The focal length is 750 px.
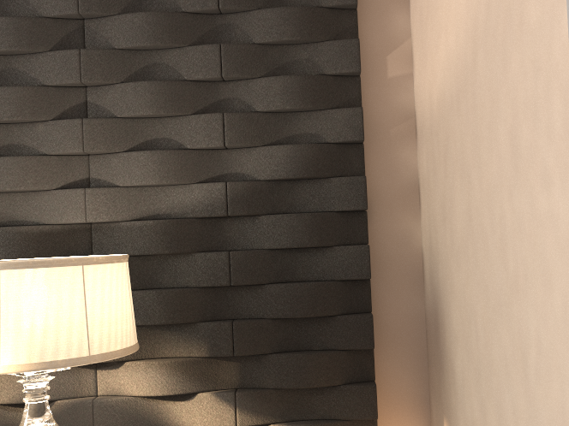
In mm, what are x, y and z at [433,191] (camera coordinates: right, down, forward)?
(380, -56, 1900)

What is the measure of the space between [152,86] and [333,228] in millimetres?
655

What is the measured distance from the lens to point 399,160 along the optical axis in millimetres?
2238

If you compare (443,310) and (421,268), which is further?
(421,268)

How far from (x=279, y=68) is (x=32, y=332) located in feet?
3.40

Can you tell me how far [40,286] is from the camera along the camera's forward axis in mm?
1609

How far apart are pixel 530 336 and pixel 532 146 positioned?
26 cm

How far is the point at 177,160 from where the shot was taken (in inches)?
86.1

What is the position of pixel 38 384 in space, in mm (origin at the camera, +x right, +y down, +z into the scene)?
(-559, 392, 1775)

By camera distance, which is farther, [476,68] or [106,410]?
[106,410]

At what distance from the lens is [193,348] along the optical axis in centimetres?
218

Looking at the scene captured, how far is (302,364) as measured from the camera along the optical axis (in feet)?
7.02

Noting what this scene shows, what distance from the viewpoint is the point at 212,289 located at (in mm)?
2196

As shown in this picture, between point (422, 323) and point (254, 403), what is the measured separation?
0.54 m

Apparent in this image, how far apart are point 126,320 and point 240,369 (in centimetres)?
53

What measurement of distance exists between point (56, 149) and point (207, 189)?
446 millimetres

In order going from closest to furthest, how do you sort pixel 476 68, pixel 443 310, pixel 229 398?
pixel 476 68 → pixel 443 310 → pixel 229 398

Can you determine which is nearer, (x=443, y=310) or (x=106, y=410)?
(x=443, y=310)

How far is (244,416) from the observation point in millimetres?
2149

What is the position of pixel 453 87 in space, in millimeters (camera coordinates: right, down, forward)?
(343, -254, 1503)

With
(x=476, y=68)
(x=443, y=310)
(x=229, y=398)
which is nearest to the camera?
(x=476, y=68)

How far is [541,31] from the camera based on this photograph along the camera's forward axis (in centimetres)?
86

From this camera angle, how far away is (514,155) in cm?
102
